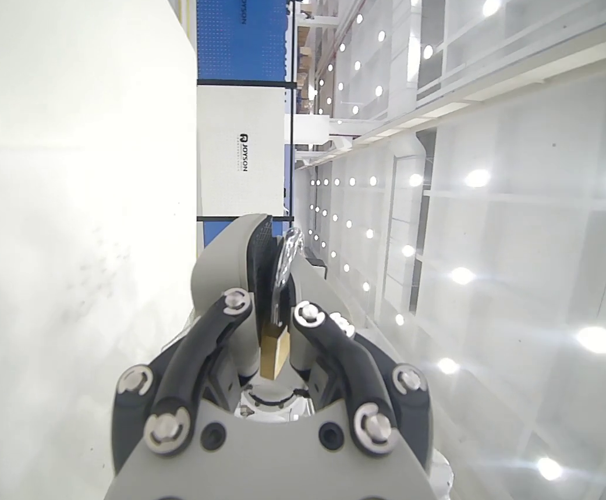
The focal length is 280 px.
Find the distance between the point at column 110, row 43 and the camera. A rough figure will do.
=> Along the camera's viewing axis, the point at column 110, row 43 is 0.2 meters out.
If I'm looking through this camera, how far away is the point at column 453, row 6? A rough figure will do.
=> The camera depth at the point at column 453, row 6 is 5.6 meters.
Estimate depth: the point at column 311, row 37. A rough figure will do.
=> Looking through the camera, the point at column 311, row 37 is about 11.0 meters away.
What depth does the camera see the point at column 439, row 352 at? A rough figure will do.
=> The distance from the camera to the point at column 439, row 352 is 7.4 meters.
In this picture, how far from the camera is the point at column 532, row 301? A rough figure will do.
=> Along the camera's viewing axis, the point at column 532, row 301 is 5.1 meters out.
